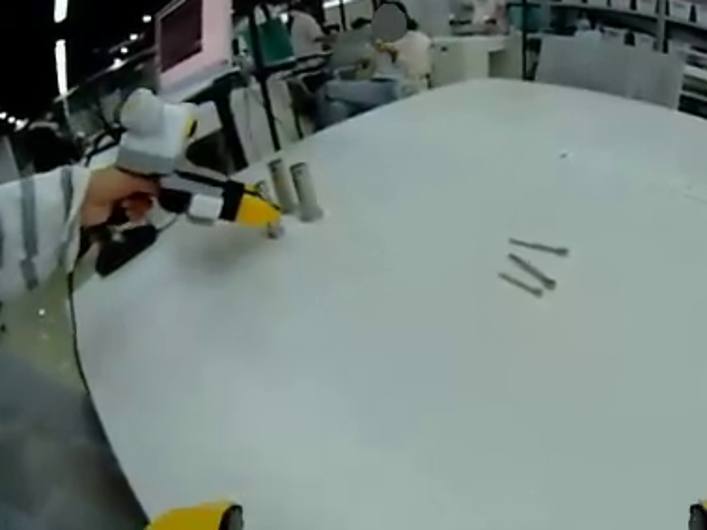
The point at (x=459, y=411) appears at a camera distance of two hundred four millimetres.
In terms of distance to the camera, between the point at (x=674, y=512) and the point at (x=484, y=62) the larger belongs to the point at (x=484, y=62).
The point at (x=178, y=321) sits three hundred forty-nine millimetres from the camera.
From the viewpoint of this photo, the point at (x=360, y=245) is three hundred seventy-three millimetres away.
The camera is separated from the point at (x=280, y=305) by three hundred twenty-six millimetres.
